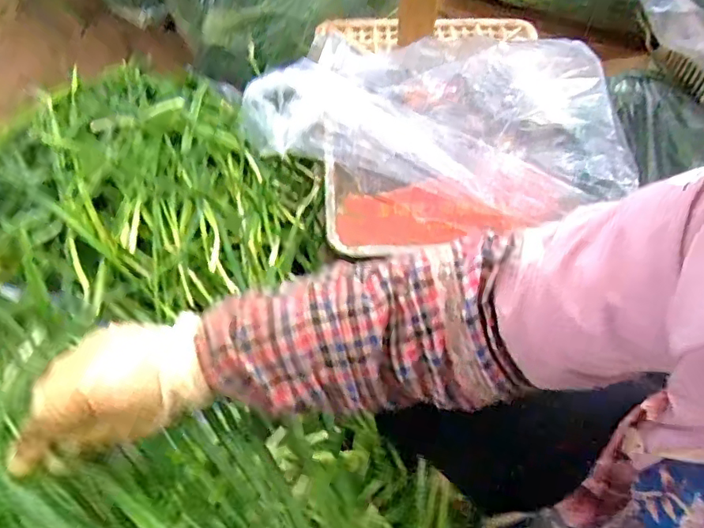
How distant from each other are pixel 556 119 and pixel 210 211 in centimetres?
42.5

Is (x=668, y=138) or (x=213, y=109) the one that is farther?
(x=213, y=109)

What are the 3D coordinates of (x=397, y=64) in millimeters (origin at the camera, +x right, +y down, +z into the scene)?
(62, -266, 738)

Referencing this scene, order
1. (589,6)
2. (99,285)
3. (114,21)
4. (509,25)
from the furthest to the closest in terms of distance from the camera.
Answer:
1. (114,21)
2. (589,6)
3. (509,25)
4. (99,285)

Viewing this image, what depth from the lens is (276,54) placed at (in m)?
1.077

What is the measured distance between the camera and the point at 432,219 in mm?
673

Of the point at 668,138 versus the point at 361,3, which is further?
the point at 361,3

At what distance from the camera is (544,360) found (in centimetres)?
32.1

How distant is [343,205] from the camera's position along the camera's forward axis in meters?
0.684

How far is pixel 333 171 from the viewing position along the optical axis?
694 millimetres

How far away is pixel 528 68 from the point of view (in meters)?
0.668

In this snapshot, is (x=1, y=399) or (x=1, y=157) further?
(x=1, y=157)

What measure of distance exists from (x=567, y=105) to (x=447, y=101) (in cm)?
13.9

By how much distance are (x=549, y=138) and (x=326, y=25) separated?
0.560 metres

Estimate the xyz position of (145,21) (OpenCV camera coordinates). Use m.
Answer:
(-0.445, -0.525, 1.226)

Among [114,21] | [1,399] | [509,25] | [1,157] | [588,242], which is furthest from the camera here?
[114,21]

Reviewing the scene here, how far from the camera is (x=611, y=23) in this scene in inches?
45.03

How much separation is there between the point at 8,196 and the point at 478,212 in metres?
0.638

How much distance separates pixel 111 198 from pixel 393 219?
0.379 m

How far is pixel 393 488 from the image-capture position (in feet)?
1.963

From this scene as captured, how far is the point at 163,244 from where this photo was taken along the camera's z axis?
691 millimetres

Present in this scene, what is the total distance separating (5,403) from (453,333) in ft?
1.703

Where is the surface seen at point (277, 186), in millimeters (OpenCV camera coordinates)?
(-105, -111, 802)
